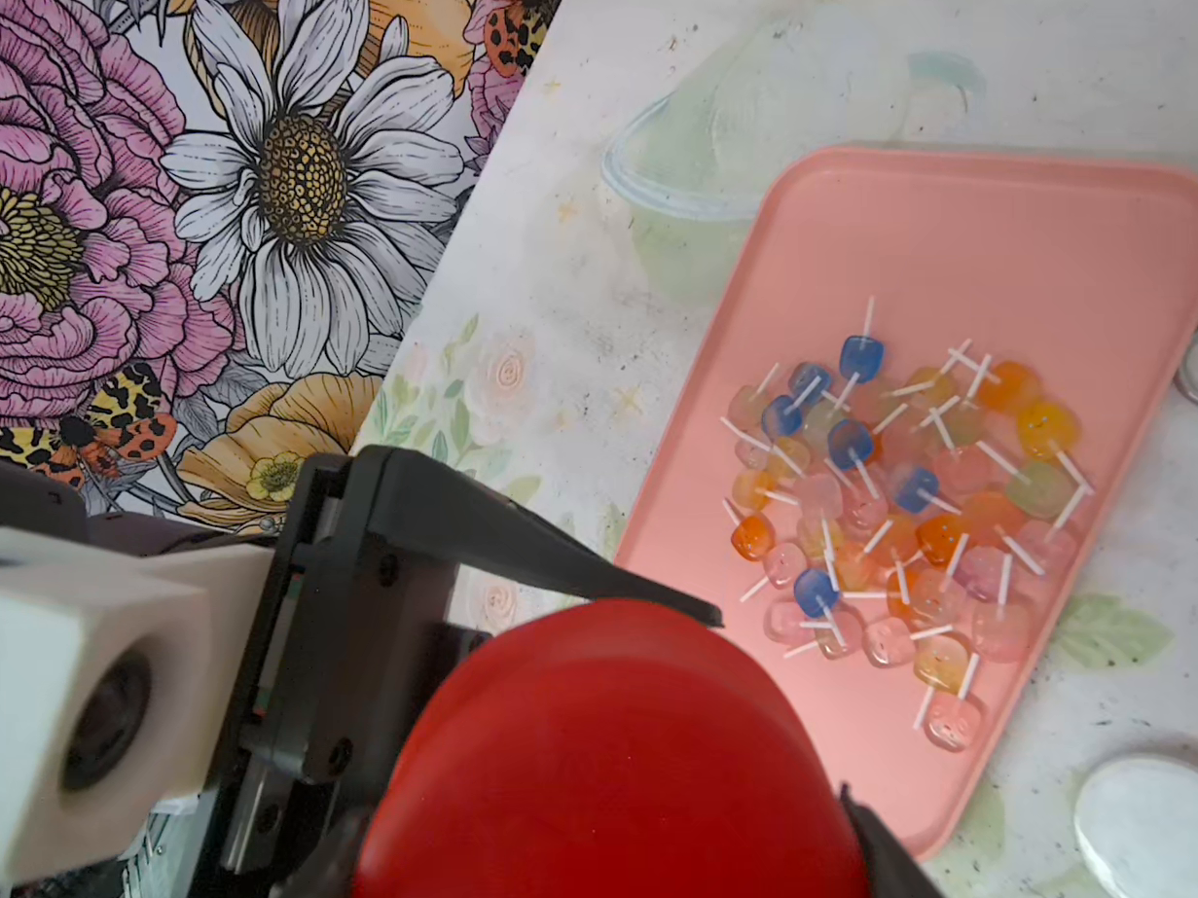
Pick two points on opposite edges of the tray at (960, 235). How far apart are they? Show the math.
True size: about 22.3 cm
Opposite edges: (701, 347), (1095, 535)
Size in pixels = sqrt((1095 - 701)^2 + (535 - 347)^2) = 437 px
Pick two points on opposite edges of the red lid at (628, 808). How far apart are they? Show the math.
True size: about 5.9 cm
Opposite edges: (380, 808), (842, 808)
Size in pixels = 842 - 380 = 462 px
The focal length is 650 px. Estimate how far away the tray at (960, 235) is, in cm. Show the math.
Distance = focal length * true size / size in pixels = 650 * 22.3 / 437 = 33.2 cm
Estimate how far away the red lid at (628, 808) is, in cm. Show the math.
Distance = focal length * true size / size in pixels = 650 * 5.9 / 462 = 8.3 cm
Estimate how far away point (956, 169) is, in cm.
33.7
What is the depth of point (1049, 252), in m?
0.305
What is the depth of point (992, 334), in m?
0.312
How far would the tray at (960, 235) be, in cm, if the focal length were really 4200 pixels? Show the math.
Distance = focal length * true size / size in pixels = 4200 * 22.3 / 437 = 214.3 cm
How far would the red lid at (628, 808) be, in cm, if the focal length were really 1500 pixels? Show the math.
Distance = focal length * true size / size in pixels = 1500 * 5.9 / 462 = 19.2 cm
